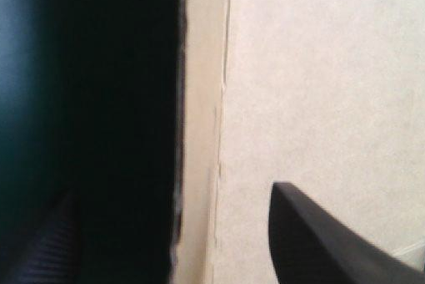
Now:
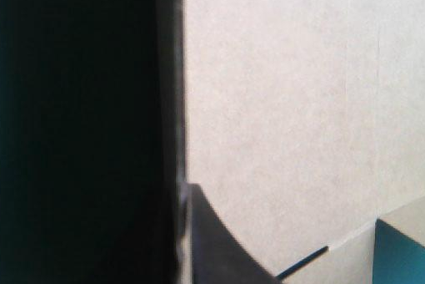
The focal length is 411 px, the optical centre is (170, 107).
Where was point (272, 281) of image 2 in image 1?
on the gripper
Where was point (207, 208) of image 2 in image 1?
on the gripper
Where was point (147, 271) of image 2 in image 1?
on the gripper
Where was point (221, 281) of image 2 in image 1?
on the gripper
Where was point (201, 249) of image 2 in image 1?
on the gripper
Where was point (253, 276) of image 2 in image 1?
on the gripper
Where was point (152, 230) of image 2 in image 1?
on the gripper
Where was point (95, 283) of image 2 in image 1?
on the gripper
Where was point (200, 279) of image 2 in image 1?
on the gripper
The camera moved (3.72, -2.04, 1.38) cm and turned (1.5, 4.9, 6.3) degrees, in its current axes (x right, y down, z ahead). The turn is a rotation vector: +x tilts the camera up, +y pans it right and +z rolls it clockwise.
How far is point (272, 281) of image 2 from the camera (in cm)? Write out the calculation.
In image 1: it moves with the camera, so can't triangulate
Depth by eye: about 7.1 cm
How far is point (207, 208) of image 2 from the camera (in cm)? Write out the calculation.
In image 1: it moves with the camera, so can't triangulate
Depth by eye: about 10.0 cm
